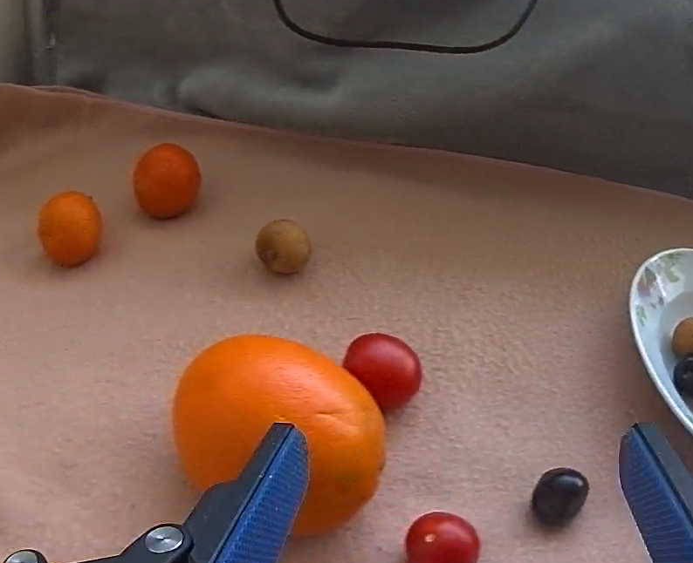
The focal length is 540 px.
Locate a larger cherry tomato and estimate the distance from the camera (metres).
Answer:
[381,369], 0.210 metres

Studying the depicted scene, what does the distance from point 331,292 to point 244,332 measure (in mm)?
50

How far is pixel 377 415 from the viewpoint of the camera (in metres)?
0.172

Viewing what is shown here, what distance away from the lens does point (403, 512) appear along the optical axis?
7.31 inches

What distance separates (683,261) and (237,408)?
26.9 cm

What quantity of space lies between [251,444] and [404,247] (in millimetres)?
174

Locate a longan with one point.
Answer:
(284, 245)

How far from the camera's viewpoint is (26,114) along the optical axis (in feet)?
1.020

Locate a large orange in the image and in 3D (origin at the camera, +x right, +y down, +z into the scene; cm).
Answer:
(263, 382), at (-2.6, 3.0, 15.9)

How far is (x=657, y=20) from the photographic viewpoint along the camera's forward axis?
26.4 cm

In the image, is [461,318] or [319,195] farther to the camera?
[319,195]

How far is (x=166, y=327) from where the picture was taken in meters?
0.239

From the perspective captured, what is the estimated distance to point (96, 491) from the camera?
175 mm

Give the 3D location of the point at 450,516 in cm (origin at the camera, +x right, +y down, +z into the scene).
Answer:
(3.2, 7.8, 16.4)

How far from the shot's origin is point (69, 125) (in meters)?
0.327

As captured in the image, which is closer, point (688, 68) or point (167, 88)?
point (688, 68)

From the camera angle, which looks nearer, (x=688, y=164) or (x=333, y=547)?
(x=333, y=547)

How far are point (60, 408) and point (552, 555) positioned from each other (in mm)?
204

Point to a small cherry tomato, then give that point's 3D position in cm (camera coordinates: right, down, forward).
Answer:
[442, 546], at (2.8, 8.5, 15.5)

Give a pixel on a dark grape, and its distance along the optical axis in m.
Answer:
(559, 496), 0.177 m

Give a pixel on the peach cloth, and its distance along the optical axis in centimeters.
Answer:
(39, 478), 17.4 centimeters

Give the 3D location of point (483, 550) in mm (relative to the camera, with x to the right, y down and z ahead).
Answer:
(46, 99, 174)

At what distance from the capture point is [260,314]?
0.252m
